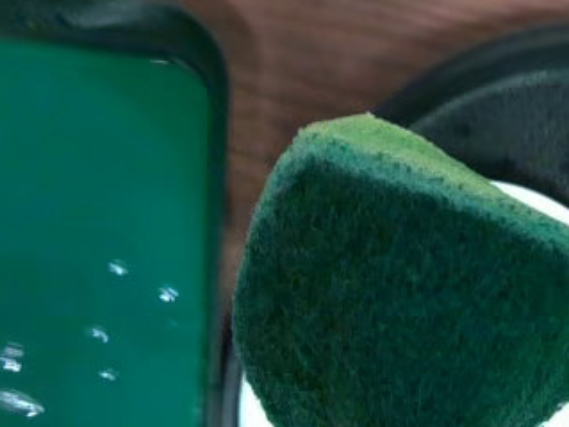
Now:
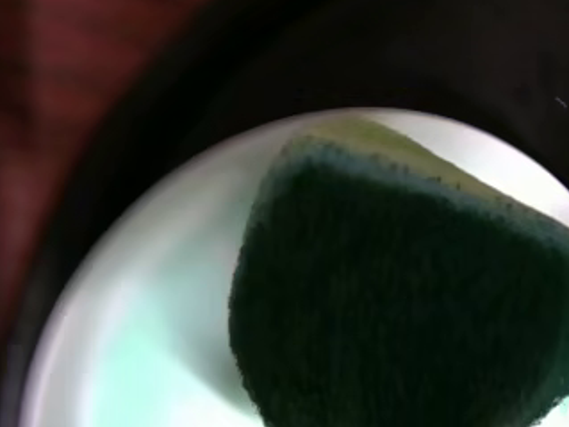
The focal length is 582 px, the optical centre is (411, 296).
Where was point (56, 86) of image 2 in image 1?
[271, 160]
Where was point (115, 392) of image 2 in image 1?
hidden
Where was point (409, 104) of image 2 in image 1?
[488, 175]
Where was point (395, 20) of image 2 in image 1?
[480, 120]
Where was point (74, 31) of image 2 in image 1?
[284, 127]
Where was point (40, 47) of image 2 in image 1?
[264, 137]
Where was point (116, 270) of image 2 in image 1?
hidden
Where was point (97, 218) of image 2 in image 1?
hidden
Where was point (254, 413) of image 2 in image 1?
hidden
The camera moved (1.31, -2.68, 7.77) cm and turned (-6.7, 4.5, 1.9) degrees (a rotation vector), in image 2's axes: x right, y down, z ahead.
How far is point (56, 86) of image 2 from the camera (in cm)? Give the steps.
Match in image 1: (271, 160)
Lens distortion: small
With the camera's turn undone = (271, 160) rotated by (6.7, -4.5, -1.9) degrees = (210, 88)
Shift in x = 210 - 56 = 154 px
Pixels from centre = 210 - 411 = -201 px
Depth = (focal length * move right - pixels from centre * move ahead) / shift = (582 * 1.31 - (-201) * 7.77) / 154 = (762.42 - (-1561.77)) / 154 = 2324.19 / 154 = 15.1 cm
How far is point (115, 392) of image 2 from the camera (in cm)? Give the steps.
Match in image 1: hidden, so can't triangulate
Depth ≈ 15.7 cm
